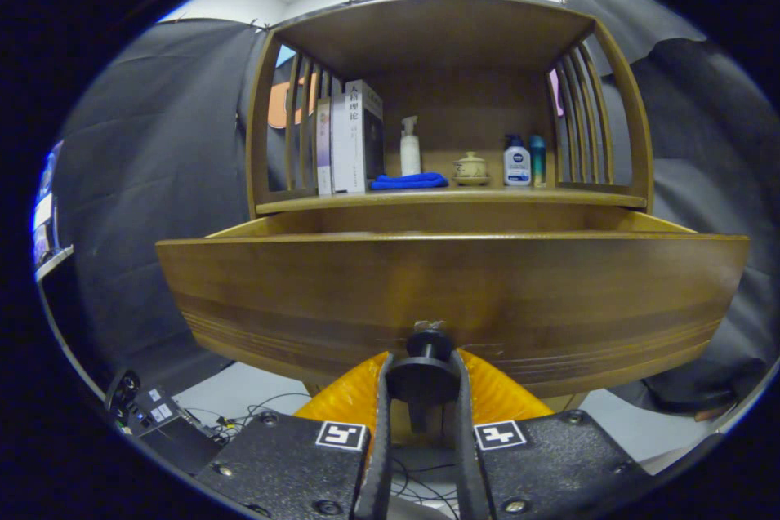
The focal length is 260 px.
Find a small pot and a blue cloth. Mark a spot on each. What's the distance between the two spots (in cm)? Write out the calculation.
Small pot: at (472, 163), depth: about 52.2 cm
Blue cloth: at (425, 180), depth: about 47.8 cm
Difference across the image: about 11.5 cm
Depth difference = 52.2 - 47.8 = 4.4 cm
Total distance = sqrt(difference across the image^2 + depth difference^2) = sqrt(11.5^2 + 4.4^2) = 12.3 cm
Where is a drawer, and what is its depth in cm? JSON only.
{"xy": [577, 292], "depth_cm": 12.7}
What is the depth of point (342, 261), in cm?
13.2
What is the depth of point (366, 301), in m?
0.138
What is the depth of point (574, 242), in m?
0.120
